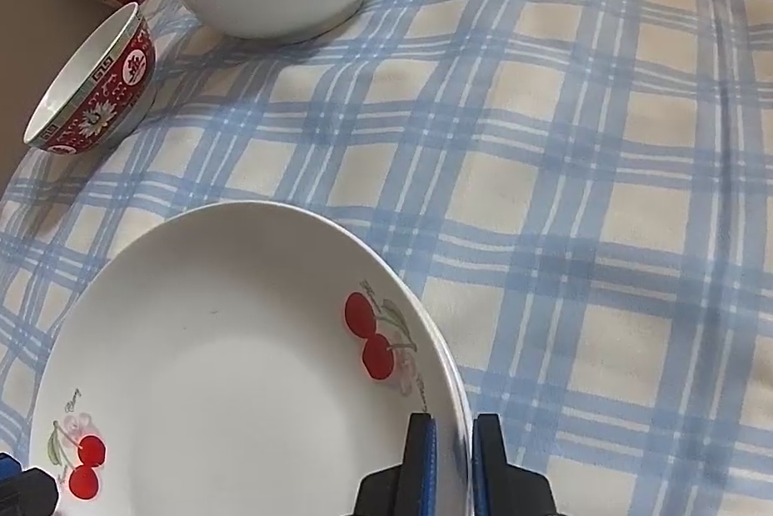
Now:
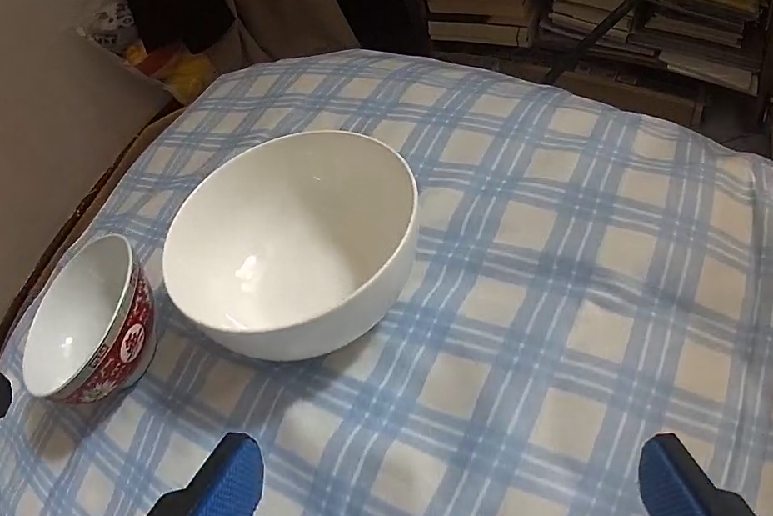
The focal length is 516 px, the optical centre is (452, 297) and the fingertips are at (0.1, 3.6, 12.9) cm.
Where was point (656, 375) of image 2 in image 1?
out of view
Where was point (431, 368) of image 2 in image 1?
[414, 16]
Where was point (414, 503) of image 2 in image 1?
[407, 92]
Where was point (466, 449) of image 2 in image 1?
[455, 47]
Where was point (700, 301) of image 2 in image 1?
out of view
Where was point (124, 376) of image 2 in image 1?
[126, 102]
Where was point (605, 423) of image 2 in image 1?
[583, 18]
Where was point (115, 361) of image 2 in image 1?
[117, 79]
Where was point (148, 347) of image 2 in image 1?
[150, 87]
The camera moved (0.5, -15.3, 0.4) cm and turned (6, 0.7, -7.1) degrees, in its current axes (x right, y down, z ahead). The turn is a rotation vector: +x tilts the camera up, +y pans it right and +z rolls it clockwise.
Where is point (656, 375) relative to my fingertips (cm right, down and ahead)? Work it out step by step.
Match in image 1: out of view, so can't triangulate
Estimated depth ≈ 22.6 cm
Right of the camera ≈ 9.6 cm
Down from the camera ≈ 3.6 cm
Offset = (right, down, depth) - fingertips = (9.6, 3.6, 22.6) - (0.1, 3.6, 12.9) = (9.5, 0.0, 9.7) cm
Would closing now pinch that exact spot? no
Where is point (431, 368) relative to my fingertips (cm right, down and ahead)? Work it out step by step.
Match in image 1: (414, 16)
Lens distortion: too large to triangulate
Estimated depth ≈ 24.3 cm
Right of the camera = (x - centre x) × depth / focal length = (431 - 452) × 24.3 / 516 = -1.0 cm
Down from the camera = (y - centre y) × depth / focal length = (368 - 297) × 24.3 / 516 = 3.3 cm
Offset = (right, down, depth) - fingertips = (-1.0, 3.3, 24.3) - (0.1, 3.6, 12.9) = (-1.1, -0.3, 11.4) cm
Would closing now pinch that exact spot? no
